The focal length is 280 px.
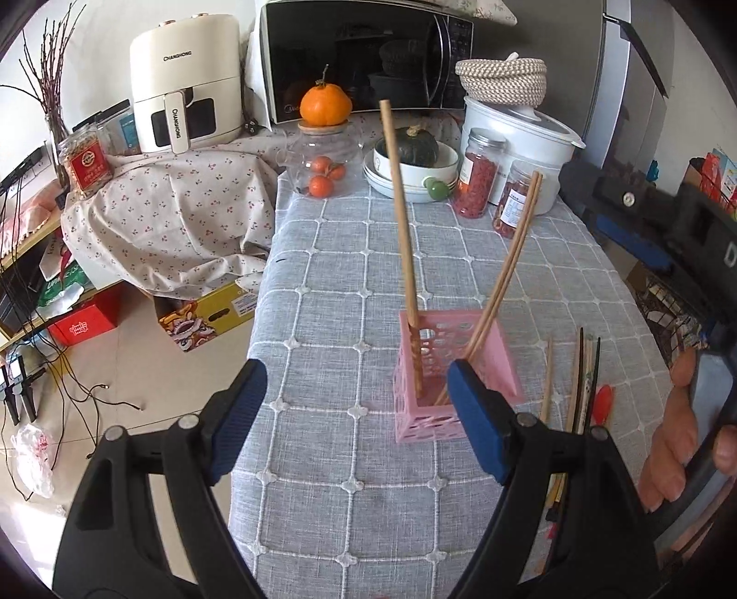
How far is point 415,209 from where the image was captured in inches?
17.43

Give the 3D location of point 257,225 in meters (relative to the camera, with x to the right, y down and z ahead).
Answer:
(-0.197, -0.130, 0.536)

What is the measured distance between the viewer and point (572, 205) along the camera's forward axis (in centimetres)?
53.0

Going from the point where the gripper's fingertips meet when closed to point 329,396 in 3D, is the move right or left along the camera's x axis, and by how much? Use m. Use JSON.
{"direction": "left", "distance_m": 0.024}

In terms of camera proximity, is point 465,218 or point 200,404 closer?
point 465,218

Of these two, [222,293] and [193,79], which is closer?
[193,79]

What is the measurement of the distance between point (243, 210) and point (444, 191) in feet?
1.252

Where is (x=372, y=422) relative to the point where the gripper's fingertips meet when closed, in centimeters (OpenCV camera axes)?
(1.5, 8.2, 10.0)

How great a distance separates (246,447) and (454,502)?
18.7 centimetres

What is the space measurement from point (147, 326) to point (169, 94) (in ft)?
2.039

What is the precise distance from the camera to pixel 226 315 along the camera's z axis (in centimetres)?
61.6

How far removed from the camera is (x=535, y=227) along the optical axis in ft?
1.389

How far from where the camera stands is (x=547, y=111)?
0.472m

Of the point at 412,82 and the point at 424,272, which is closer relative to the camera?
the point at 424,272

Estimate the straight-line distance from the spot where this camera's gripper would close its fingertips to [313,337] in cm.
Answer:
16.6

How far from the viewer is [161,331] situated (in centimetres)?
64.2

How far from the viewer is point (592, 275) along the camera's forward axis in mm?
351

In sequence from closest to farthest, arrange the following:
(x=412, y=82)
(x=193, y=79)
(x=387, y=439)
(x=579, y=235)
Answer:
(x=387, y=439)
(x=193, y=79)
(x=579, y=235)
(x=412, y=82)

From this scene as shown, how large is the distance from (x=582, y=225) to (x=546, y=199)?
0.133 meters

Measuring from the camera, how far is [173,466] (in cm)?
5.1

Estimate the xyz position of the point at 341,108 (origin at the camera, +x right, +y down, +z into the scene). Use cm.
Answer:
(-2.2, -27.1, 36.1)

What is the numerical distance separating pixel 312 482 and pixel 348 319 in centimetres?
17.1

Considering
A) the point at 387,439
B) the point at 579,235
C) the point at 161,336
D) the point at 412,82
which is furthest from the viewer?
the point at 161,336

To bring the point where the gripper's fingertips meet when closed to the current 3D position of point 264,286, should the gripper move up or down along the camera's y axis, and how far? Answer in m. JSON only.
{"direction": "up", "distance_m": 0.040}

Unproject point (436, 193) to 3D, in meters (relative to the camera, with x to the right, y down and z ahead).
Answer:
(0.115, -0.138, 0.379)

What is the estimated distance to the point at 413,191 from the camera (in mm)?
418

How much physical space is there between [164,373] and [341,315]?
55.6 centimetres
